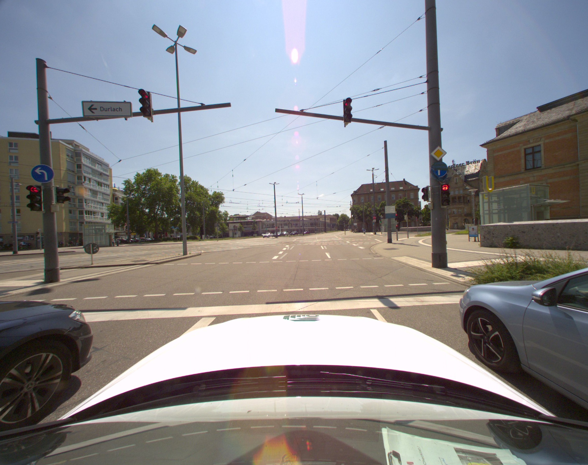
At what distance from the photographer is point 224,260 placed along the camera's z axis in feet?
41.8

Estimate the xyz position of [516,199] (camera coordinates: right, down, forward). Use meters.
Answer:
(17.80, -2.56, 17.90)

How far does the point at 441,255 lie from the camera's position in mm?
11348

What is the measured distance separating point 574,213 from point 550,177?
4.07 m

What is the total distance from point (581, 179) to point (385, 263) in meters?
24.8

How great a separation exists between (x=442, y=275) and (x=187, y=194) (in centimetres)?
6805

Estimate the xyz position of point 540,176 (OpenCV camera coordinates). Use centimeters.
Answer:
(2526, -561, 2288)

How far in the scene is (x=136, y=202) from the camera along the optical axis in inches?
2228

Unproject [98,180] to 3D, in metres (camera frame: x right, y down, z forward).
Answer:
(-53.00, -13.32, 58.49)

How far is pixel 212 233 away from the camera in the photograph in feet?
261

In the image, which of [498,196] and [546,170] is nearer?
[498,196]

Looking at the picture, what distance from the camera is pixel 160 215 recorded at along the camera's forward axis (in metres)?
64.9

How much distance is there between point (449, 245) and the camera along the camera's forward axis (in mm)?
15735

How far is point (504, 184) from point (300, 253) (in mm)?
26411

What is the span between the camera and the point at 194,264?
11.3m

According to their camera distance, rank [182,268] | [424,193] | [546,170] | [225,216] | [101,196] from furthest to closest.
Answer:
[225,216] > [101,196] > [546,170] > [182,268] > [424,193]

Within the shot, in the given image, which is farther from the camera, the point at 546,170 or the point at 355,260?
the point at 546,170

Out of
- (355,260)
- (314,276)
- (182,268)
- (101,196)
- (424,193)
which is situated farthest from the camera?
(101,196)

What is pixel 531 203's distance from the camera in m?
17.1

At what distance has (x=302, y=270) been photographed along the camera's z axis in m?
8.66

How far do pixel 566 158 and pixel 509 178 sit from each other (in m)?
4.32

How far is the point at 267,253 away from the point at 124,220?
5552cm

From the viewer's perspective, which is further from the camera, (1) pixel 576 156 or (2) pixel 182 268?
(1) pixel 576 156
